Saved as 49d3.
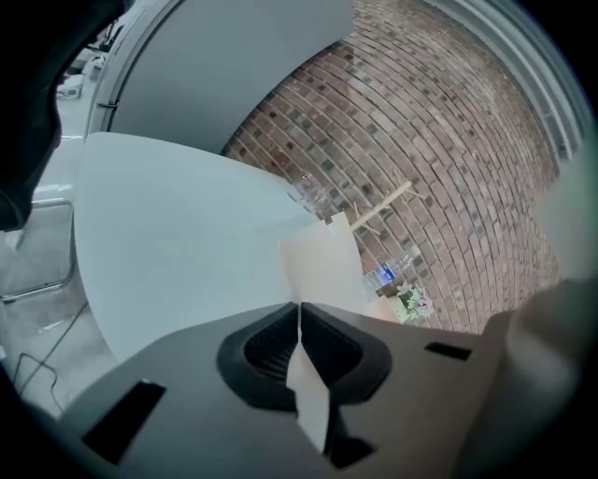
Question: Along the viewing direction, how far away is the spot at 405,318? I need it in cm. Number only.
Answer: 47.0

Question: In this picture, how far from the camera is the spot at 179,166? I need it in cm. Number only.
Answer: 15.7

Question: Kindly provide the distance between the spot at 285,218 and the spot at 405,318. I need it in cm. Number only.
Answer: 64.6

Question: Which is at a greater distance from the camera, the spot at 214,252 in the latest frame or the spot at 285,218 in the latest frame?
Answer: spot at 285,218 in the latest frame

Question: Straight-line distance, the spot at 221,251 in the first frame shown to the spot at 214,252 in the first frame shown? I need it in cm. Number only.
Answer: 0.9

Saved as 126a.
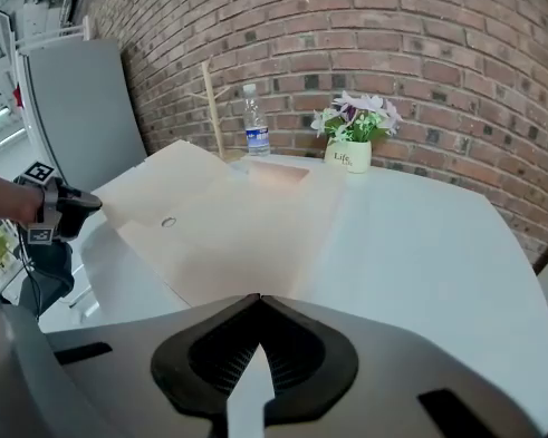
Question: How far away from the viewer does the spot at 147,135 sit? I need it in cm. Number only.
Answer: 83.6

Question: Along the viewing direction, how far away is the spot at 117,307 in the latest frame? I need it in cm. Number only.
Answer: 15.9

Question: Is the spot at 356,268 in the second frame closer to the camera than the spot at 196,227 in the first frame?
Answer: No

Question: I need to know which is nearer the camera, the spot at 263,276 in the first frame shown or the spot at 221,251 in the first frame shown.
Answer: spot at 221,251 in the first frame shown

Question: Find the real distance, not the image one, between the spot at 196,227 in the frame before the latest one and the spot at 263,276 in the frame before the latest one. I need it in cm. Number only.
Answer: 9.8

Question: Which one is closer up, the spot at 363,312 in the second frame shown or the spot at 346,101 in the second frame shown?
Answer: spot at 363,312 in the second frame shown

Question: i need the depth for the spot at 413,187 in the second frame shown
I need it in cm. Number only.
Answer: 35.5

